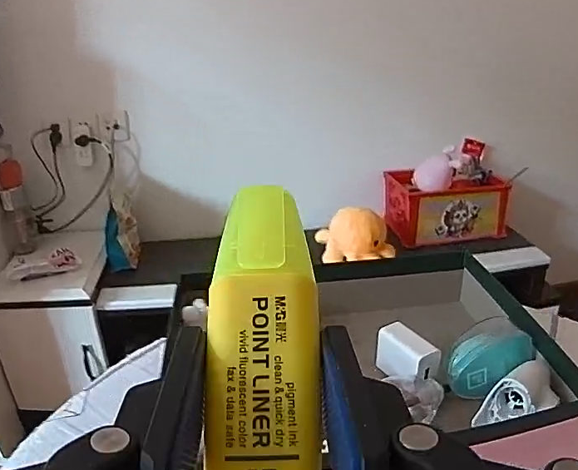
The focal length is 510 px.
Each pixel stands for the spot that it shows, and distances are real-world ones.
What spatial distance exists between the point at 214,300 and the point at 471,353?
0.29 m

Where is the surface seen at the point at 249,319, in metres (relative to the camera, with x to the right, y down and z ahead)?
(-0.008, 0.018, 0.107)

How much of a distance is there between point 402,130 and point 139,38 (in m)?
0.79

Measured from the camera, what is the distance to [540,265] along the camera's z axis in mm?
1255

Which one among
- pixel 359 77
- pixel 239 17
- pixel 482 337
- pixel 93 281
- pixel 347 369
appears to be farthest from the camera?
pixel 359 77

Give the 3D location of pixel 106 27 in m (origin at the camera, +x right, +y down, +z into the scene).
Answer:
(-0.486, -0.555, 1.235)

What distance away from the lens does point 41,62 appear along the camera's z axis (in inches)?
48.63

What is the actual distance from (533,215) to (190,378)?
5.829 feet

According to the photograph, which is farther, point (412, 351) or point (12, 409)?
point (12, 409)

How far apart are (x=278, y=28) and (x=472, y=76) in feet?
2.00

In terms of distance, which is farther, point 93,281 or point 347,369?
point 93,281

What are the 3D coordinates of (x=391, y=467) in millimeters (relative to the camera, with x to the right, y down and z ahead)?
(17, 38, 77)

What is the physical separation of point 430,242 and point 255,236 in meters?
1.30

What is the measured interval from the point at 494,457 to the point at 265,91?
122.8 cm

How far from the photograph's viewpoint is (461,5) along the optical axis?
4.459ft

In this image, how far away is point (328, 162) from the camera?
1461mm

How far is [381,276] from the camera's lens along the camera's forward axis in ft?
1.56

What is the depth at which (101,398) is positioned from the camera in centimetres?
36.9

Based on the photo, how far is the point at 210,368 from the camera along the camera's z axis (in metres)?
0.10

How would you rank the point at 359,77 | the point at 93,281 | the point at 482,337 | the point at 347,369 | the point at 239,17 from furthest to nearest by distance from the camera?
the point at 359,77 → the point at 239,17 → the point at 93,281 → the point at 482,337 → the point at 347,369

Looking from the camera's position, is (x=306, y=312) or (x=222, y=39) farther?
(x=222, y=39)

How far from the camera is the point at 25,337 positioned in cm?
111.0

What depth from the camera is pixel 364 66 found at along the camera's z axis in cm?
138.1
